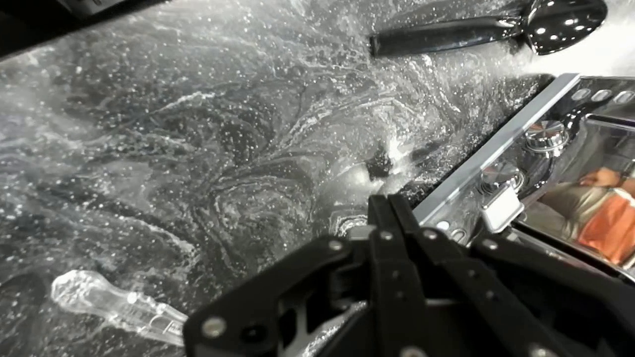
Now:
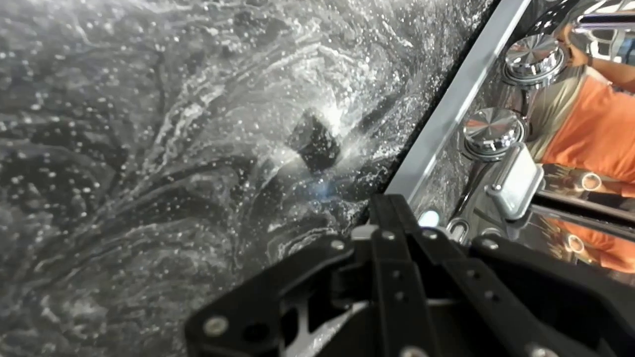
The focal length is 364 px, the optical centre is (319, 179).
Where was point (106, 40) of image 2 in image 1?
[282, 76]
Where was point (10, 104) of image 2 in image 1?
[236, 98]
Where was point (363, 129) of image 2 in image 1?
[411, 159]
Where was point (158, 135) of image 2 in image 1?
[291, 129]
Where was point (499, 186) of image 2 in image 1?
[486, 206]
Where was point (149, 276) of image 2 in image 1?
[264, 205]
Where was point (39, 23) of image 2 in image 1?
[259, 63]
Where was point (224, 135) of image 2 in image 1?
[324, 138]
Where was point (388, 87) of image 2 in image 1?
[435, 135]
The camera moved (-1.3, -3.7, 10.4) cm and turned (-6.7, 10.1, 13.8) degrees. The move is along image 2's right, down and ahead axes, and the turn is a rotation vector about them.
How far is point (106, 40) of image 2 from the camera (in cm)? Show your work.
Same point in image 1: (282, 76)
Lens distortion: small
Without the rotation = (282, 76) rotated by (6.7, -10.1, -13.8) degrees = (182, 44)
Parallax in x = 182 - 106 = 76 px
Pixels from centre = 182 - 319 = -137 px
Depth = (focal length × move right - pixels from centre × move ahead) / parallax = (364 × (-1.3) - (-137) × 10.4) / 76 = (-473.2 - (-1424.8)) / 76 = 951.6 / 76 = 12.5 cm
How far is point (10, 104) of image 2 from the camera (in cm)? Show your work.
Same point in image 1: (236, 98)
Lens distortion: small
Without the rotation = (236, 98) rotated by (6.7, -10.1, -13.8) degrees = (137, 78)
Parallax in x = 137 - 10 = 127 px
Pixels from centre = 137 - 319 = -182 px
Depth = (focal length × move right - pixels from centre × move ahead) / parallax = (364 × (-1.3) - (-182) × 10.4) / 127 = (-473.2 - (-1892.8)) / 127 = 1419.6 / 127 = 11.2 cm
